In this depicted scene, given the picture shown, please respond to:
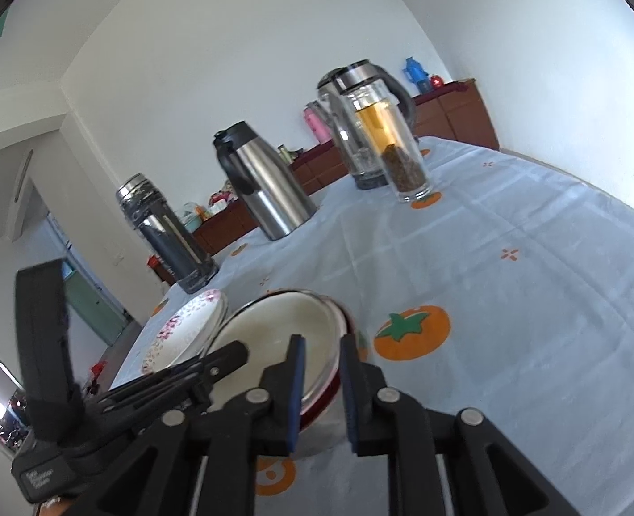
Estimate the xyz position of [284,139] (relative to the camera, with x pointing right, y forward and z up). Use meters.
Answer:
(-0.302, 2.391, 1.115)

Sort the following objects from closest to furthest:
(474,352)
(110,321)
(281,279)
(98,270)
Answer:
(474,352), (281,279), (98,270), (110,321)

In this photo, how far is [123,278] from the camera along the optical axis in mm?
3200

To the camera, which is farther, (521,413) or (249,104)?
(249,104)

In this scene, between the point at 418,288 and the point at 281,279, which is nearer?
the point at 418,288

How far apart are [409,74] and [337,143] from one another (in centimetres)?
221.7

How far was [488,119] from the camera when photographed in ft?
5.954

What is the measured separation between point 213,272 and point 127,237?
3.122m

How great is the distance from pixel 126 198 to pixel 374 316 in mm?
617

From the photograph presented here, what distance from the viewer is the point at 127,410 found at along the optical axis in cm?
8.7

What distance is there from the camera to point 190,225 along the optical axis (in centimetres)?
254.8

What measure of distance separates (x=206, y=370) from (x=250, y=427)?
95 mm

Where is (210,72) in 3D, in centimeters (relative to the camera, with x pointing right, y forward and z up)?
(-101.6, 204.5, 180.2)

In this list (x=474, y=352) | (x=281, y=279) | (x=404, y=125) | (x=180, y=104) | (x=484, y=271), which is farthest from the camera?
(x=180, y=104)

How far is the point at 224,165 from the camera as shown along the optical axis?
45.9cm

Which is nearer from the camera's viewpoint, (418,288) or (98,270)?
(418,288)

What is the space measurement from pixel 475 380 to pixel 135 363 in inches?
25.95

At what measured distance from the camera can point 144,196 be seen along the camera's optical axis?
21.03 inches

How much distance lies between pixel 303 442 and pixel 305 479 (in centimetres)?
3.0

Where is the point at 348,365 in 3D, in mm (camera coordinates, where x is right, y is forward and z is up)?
(12, 98, -41)

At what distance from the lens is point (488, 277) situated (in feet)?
0.651

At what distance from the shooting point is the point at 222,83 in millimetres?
2110

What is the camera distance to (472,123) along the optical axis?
73.08 inches
